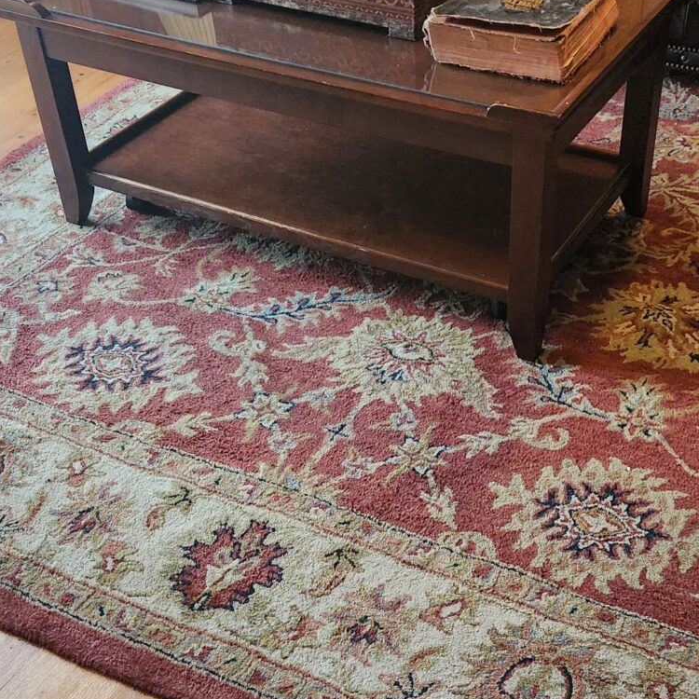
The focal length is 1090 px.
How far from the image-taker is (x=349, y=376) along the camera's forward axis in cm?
181

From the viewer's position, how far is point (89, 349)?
191 cm

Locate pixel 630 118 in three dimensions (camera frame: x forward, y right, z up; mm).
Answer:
(2028, 520, 427)

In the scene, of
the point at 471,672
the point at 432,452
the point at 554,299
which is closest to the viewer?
the point at 471,672

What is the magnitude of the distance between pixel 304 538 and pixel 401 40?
2.66ft

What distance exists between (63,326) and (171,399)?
1.01ft

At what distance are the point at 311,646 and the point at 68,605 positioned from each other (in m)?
0.33

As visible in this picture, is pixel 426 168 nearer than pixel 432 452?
No

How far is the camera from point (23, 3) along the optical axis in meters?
1.91

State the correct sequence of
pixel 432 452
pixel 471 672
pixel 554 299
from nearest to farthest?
pixel 471 672
pixel 432 452
pixel 554 299

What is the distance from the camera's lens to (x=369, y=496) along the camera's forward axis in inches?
62.3

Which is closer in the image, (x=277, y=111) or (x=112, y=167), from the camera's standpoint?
(x=277, y=111)

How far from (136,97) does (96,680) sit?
66.3 inches

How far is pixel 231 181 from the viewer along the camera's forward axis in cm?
209

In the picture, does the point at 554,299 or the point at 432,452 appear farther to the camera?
the point at 554,299

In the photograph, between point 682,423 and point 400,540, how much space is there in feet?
1.63

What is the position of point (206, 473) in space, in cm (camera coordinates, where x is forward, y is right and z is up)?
(164, -21, -19)

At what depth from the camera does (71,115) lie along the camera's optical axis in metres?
2.11

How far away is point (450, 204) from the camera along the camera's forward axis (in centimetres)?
197

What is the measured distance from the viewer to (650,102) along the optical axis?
6.54 feet

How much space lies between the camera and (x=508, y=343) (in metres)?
1.86

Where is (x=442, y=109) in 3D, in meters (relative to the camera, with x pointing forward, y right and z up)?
(1.59, 0.13, 0.35)

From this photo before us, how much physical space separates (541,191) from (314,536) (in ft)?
1.97
